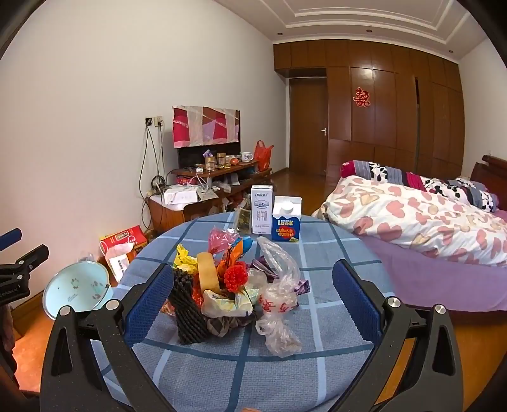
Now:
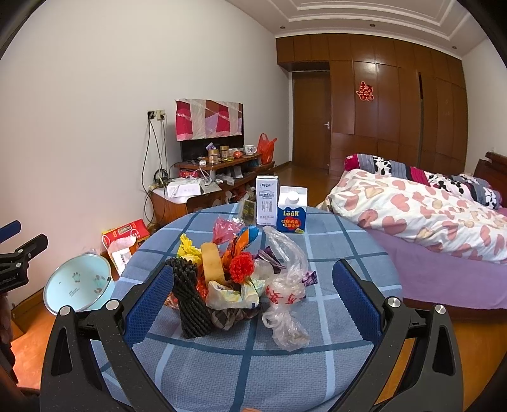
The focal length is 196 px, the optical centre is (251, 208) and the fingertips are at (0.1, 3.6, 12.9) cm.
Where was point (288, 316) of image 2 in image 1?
[281, 324]
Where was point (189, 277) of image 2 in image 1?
[184, 287]
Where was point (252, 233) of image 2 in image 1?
[246, 244]
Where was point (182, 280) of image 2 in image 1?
[178, 289]
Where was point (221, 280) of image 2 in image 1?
[216, 289]
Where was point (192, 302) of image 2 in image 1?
[188, 310]
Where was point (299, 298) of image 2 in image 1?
[291, 307]
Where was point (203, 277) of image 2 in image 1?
[199, 286]
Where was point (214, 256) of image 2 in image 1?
[209, 266]
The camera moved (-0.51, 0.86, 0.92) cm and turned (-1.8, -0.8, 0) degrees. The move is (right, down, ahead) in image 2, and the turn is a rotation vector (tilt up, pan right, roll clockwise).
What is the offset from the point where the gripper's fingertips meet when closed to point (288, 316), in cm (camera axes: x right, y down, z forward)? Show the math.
Same point in image 1: (281, 324)
Lens distortion: too large to triangulate
Estimated depth ≈ 22.2 cm
Right of the camera ≈ 4.9 cm
Down from the camera ≈ 14.0 cm
From the fingertips = (right, down, depth) − fingertips = (4.9, 14.0, 22.2) − (0.1, 3.6, 12.9) = (4.8, 10.4, 9.3) cm
Would closing now pinch that exact spot? no
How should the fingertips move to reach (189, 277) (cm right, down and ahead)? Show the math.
Same point in image 1: (184, 287)
Lens distortion: too large to triangulate
Estimated depth ≈ 19.6 cm
Right of the camera ≈ -6.7 cm
Down from the camera ≈ 7.5 cm
From the fingertips = (right, down, depth) − fingertips = (-6.7, 7.5, 19.6) − (0.1, 3.6, 12.9) = (-6.8, 3.9, 6.7) cm
Would closing now pinch that exact spot? no
